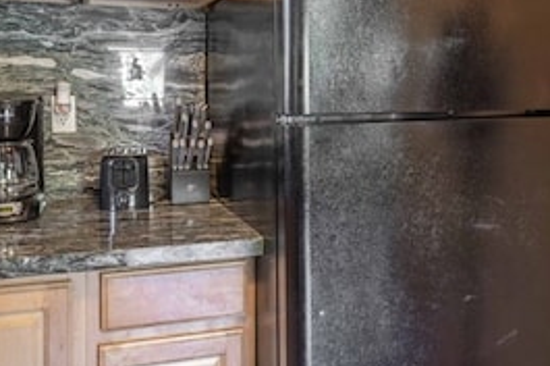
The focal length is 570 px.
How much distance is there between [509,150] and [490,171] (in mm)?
68

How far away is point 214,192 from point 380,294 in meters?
0.72

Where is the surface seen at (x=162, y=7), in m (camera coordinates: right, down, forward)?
(-0.36, -0.57, 1.76)

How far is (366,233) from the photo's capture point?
1.24 m

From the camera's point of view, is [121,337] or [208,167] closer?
[121,337]

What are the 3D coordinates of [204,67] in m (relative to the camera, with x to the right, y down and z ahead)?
(-0.24, -0.39, 1.85)

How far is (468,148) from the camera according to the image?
50.4 inches

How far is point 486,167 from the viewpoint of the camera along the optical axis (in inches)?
51.1

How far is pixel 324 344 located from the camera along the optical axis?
125 centimetres

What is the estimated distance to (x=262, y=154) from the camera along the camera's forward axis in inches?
52.0

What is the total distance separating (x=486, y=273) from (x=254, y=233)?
0.53m

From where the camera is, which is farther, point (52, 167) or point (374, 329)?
point (52, 167)

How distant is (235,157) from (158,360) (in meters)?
0.53

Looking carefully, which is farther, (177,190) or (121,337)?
(177,190)

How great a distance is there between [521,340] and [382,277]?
394 mm

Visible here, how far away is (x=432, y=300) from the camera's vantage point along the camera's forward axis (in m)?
1.31

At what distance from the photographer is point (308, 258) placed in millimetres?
1217

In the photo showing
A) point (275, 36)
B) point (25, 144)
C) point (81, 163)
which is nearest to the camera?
point (275, 36)

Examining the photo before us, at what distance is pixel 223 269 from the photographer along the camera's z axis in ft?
4.49

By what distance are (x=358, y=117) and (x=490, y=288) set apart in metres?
0.50

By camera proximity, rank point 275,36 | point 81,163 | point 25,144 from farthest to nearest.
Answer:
1. point 81,163
2. point 25,144
3. point 275,36

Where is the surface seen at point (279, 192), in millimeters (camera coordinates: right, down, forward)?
(7, 13, 1242)

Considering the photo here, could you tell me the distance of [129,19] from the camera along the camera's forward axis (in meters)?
1.76
